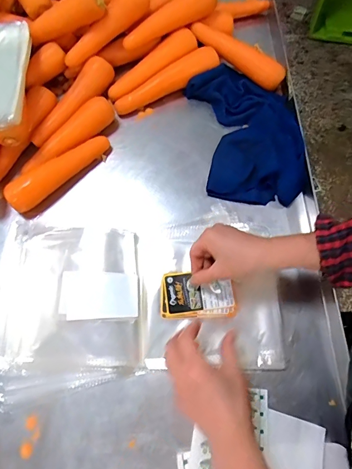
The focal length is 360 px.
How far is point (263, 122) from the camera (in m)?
0.600
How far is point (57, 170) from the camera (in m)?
0.574
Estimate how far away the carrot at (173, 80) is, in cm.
64.7
